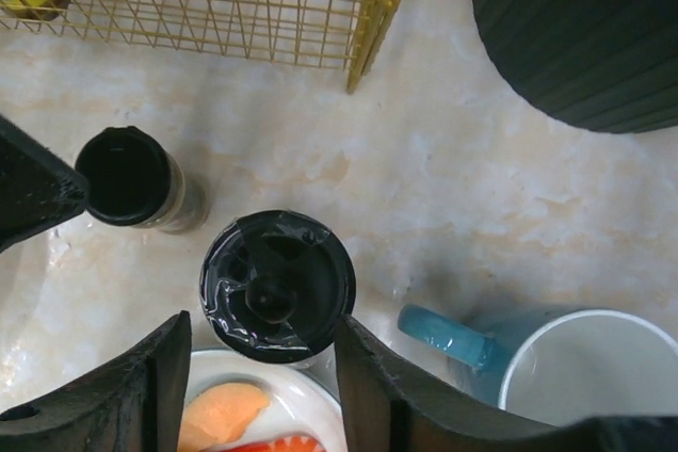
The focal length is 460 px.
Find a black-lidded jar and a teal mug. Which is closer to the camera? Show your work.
Black-lidded jar: at (278, 274), depth ≈ 17.6 cm
Teal mug: at (564, 362), depth ≈ 25.2 cm
Comparison: 17.6 < 25.2
Closer to the camera: black-lidded jar
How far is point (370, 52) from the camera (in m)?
0.22
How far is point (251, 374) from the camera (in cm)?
28.3
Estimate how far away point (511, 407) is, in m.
0.27
